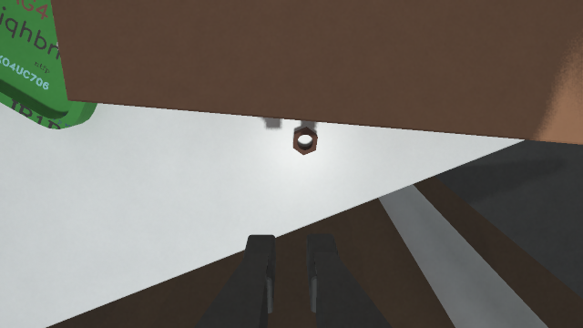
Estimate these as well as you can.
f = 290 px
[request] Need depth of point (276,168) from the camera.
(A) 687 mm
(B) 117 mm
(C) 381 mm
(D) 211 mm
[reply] (D) 211 mm
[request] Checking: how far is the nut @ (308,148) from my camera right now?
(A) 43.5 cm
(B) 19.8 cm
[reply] (B) 19.8 cm
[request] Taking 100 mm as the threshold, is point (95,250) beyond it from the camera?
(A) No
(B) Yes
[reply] (B) Yes
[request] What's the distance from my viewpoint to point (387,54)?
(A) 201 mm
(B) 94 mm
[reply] (B) 94 mm
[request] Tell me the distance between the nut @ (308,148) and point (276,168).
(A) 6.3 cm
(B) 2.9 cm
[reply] (B) 2.9 cm
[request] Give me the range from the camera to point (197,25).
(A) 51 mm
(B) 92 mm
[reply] (B) 92 mm
